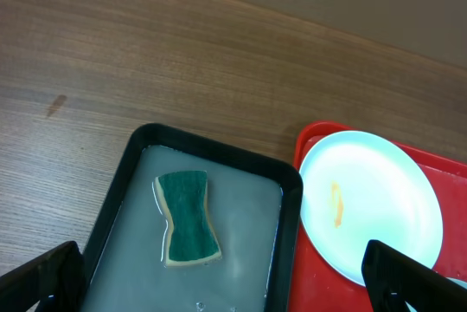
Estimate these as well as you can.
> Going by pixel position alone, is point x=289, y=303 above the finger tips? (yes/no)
No
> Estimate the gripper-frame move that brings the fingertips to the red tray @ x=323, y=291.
Right 0.108 m, down 0.190 m, forward 0.135 m
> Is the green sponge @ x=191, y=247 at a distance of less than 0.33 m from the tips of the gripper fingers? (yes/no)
Yes
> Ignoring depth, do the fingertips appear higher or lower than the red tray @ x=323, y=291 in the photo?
Higher
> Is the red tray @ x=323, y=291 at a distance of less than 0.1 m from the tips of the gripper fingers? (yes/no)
No
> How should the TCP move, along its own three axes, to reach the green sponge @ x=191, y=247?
Left 0.030 m, down 0.121 m, forward 0.129 m
